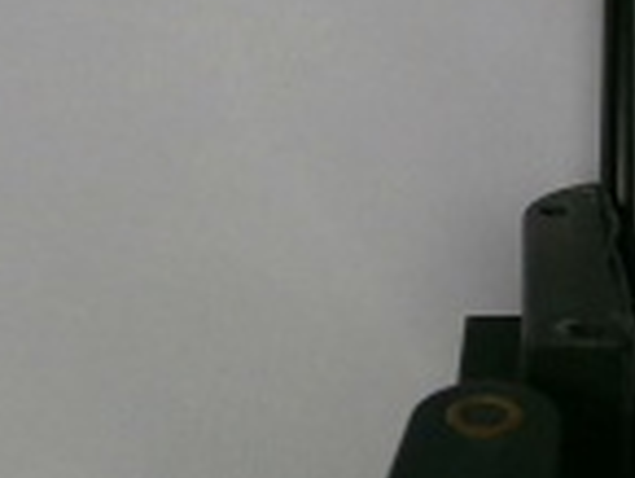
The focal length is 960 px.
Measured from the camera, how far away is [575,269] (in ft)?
0.26

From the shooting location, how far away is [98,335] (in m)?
0.12

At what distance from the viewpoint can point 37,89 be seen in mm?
132

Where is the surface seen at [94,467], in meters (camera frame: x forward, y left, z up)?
(0.123, 0.025, -0.027)

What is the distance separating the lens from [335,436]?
11.4 cm

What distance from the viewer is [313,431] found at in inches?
4.53

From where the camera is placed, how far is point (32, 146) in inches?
5.14

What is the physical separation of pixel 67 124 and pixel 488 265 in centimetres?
5.7

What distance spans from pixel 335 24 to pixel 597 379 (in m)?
0.06

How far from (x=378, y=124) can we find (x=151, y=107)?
0.096 ft

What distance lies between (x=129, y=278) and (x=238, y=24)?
0.112 ft

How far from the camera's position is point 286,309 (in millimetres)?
118

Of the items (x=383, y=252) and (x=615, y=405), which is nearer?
(x=615, y=405)

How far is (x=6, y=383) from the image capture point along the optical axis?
0.13m

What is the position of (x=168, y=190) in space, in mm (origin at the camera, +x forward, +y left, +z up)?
(124, 17, 6)

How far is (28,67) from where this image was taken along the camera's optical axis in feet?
0.43

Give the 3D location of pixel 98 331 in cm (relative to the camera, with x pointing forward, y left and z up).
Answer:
(12.5, 2.5, -1.1)

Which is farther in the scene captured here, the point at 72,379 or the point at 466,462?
the point at 72,379

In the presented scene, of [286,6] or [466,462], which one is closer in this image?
[466,462]

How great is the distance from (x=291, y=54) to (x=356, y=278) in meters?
0.03

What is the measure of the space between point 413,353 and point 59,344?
0.04 meters
